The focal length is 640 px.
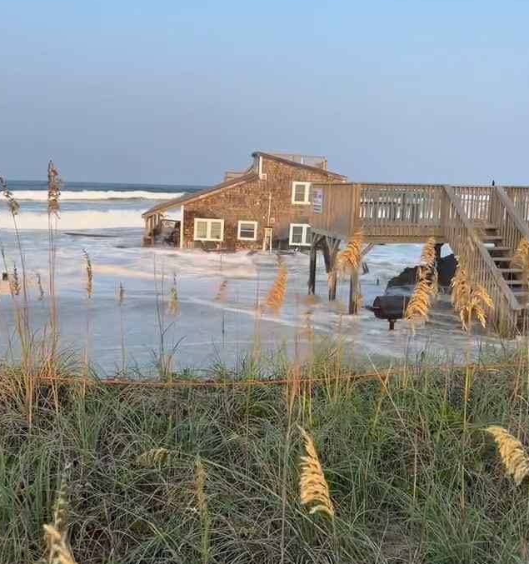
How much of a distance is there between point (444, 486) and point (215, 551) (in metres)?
1.34

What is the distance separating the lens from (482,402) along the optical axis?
14.2 feet

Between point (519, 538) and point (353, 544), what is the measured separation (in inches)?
32.1

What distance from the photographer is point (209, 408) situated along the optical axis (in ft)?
14.3

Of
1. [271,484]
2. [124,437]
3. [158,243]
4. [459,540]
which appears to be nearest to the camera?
[459,540]

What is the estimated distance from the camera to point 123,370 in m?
5.08

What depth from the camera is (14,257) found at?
26.0m

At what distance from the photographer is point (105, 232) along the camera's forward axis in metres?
42.2

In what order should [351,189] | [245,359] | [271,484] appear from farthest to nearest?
1. [351,189]
2. [245,359]
3. [271,484]

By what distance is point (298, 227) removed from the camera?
32.7 metres

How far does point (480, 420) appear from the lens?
4.13 m

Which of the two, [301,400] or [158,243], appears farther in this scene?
[158,243]

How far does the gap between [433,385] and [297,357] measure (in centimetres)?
180

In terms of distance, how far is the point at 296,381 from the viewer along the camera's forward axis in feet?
11.0

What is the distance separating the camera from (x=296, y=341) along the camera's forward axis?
3.89 meters

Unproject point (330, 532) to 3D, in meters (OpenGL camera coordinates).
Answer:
(0.30, -1.15, -2.95)

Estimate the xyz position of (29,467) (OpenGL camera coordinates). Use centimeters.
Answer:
(-129, -102, -353)

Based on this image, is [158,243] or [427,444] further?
[158,243]

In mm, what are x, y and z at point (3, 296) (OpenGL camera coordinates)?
(-5507, -316, -13604)

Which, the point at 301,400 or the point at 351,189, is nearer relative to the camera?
the point at 301,400

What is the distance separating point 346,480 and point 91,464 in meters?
1.44

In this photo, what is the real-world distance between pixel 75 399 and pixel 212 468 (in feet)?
3.74

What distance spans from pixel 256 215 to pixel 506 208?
19867mm
